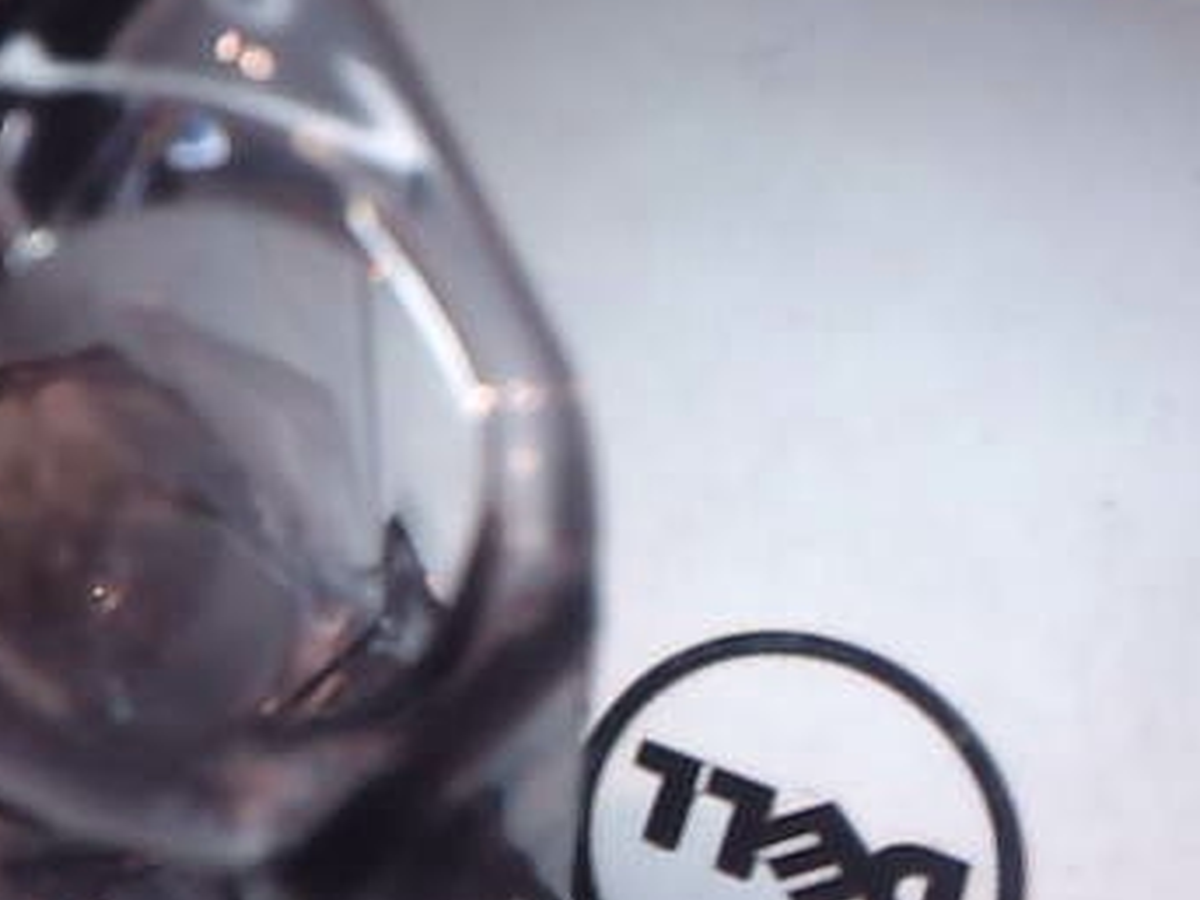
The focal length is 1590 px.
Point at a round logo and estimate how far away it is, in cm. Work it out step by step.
Location: (799, 849)
Endpoints: (582, 863), (1023, 863)
Span in the image = 1023 - 582 = 441 px
Physical span ≈ 3.9 cm
Depth = focal length × physical span / span in the image = 1590 × 3.9 / 441 = 14.1 cm
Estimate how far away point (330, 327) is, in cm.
17.8
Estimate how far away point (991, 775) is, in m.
0.146
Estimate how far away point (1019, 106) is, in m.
0.185
